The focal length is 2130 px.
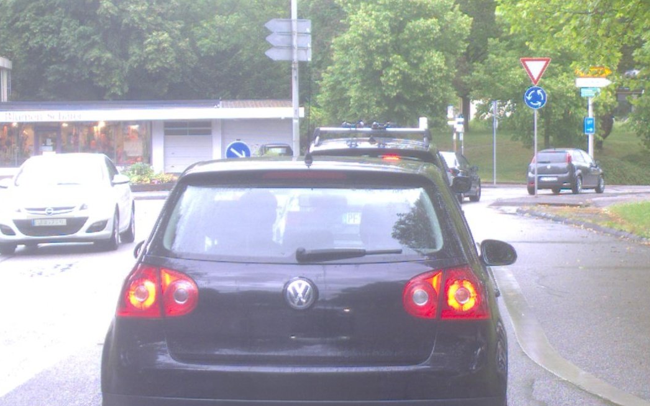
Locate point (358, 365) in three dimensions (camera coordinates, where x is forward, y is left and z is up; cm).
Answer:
(843, -13, -64)

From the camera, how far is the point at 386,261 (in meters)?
9.87

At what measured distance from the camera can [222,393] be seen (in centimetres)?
835

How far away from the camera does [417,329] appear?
8382 millimetres

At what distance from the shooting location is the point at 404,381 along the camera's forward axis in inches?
330

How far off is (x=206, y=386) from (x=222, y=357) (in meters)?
0.14

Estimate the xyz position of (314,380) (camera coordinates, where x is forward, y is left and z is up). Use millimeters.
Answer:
(8356, 41, -691)

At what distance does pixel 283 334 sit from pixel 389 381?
459mm

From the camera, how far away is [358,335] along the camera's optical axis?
8.41m

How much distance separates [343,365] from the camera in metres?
8.43

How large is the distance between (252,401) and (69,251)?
23688mm

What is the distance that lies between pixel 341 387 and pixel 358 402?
0.09 meters

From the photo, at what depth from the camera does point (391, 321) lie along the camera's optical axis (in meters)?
8.49

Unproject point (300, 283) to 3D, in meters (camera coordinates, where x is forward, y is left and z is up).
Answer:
(8.46, 0.10, -0.32)

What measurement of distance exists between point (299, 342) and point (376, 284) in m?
0.40

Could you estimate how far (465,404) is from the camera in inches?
334

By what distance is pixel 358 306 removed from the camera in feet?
27.5
